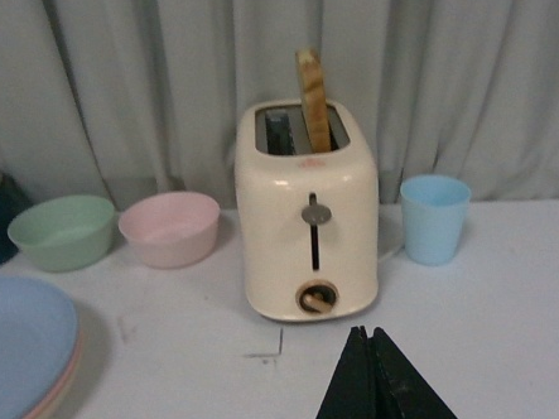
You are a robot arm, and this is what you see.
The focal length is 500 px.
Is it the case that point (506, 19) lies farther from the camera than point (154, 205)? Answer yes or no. no
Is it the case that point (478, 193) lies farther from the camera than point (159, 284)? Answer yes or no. yes
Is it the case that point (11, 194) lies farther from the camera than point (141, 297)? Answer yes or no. yes
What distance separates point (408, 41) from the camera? 557 mm
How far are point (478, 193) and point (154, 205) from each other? 428 mm
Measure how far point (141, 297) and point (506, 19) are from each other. 487 mm
